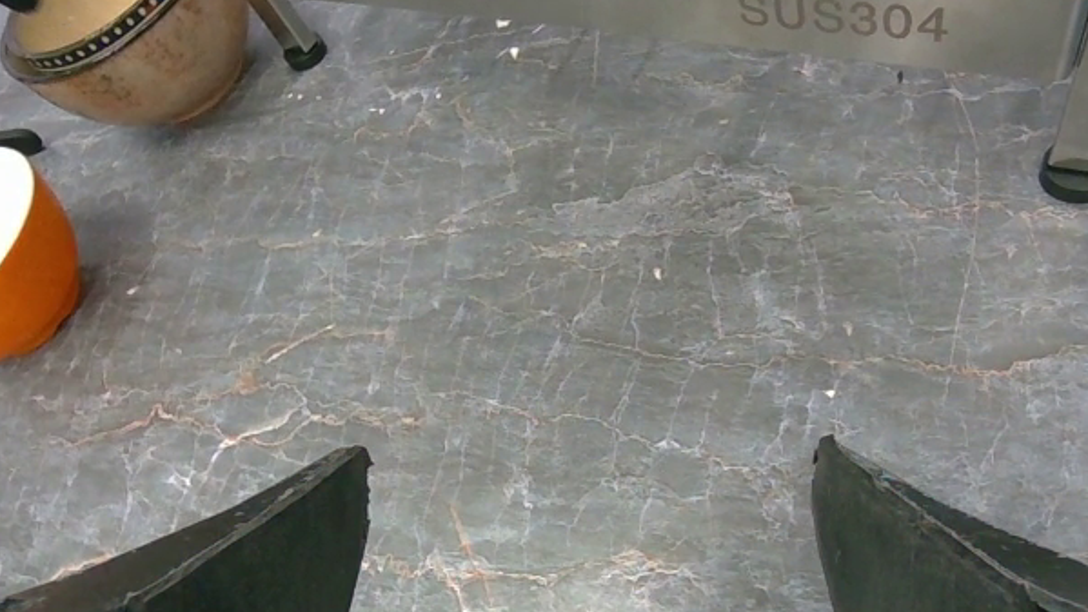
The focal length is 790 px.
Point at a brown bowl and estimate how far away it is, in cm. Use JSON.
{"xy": [122, 49], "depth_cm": 36.7}
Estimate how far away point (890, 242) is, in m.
0.269
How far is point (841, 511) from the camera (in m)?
0.130
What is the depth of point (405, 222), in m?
0.346
